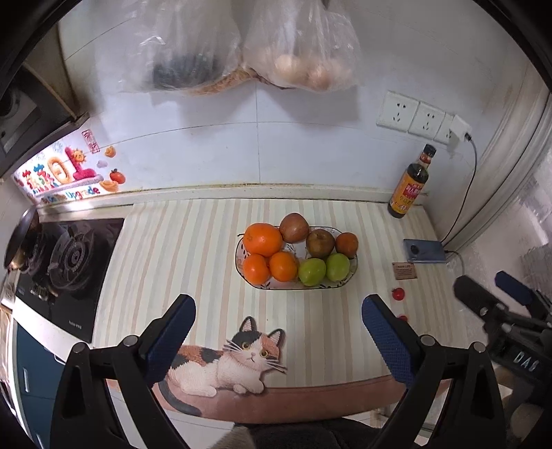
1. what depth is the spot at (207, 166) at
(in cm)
50.4 cm.
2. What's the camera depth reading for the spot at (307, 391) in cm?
33.0 cm.
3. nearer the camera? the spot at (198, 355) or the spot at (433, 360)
The spot at (433, 360).
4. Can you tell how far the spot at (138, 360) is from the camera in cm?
5.8 cm.
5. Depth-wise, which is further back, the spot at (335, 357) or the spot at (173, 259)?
The spot at (173, 259).
